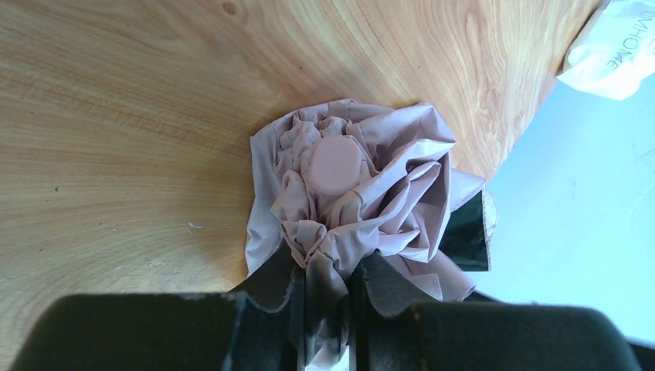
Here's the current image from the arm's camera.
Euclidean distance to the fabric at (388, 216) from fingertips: 4.2 cm
